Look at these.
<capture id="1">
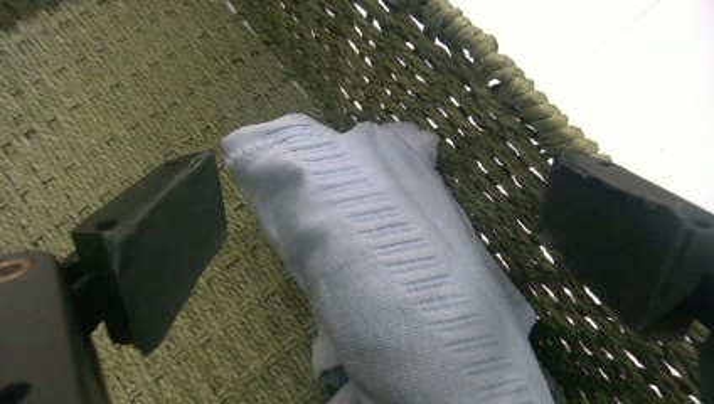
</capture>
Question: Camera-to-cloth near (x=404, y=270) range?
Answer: About 11.0 cm from the camera.

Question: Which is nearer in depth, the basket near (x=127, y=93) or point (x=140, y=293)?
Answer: Point (x=140, y=293), by the look of it.

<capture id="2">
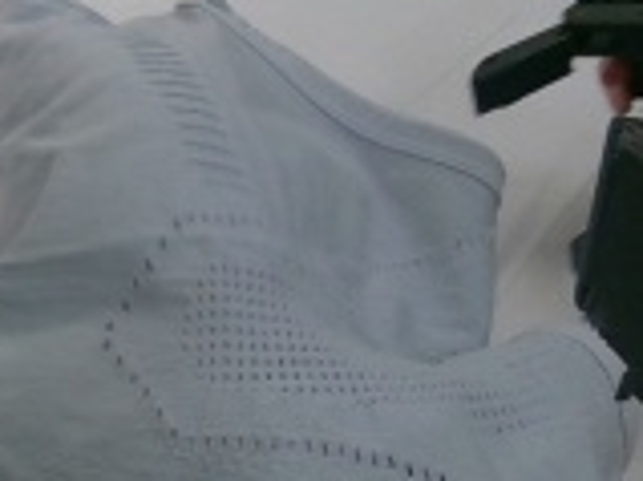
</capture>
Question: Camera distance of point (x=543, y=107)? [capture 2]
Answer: It's about 49.9 cm away.

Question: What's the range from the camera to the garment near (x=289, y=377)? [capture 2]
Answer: The garment near (x=289, y=377) sits about 20.8 cm away.

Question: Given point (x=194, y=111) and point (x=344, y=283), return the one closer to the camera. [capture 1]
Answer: Point (x=344, y=283) is closer.

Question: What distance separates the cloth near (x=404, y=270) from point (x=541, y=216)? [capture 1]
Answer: My estimate is 4.1 cm.

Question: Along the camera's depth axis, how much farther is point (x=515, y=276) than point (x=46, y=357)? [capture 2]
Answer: Roughly 18.2 cm farther from the camera.

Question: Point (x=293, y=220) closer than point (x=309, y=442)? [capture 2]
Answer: No

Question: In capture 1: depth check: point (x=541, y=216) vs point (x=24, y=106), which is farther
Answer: The more distant is point (x=24, y=106).

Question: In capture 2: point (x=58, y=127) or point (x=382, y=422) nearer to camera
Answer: Point (x=382, y=422) is closer to the camera.

